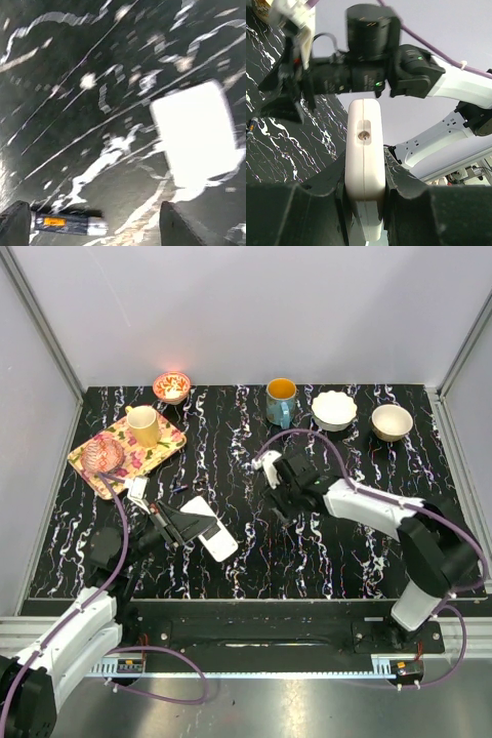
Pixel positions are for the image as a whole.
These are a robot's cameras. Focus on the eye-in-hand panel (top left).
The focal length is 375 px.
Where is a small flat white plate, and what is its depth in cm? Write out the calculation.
Position in the image: (196, 133)
Edge pixels: (183, 90), (212, 176)
Span in the image = √((212 − 183)² + (176 − 90)²) = 91 px
Physical span ≈ 5.0 cm
Depth = focal length × physical span / span in the image = 375 × 5.0 / 91 = 20.6 cm
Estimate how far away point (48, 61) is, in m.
0.18
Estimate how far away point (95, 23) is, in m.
0.18
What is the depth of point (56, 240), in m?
0.21
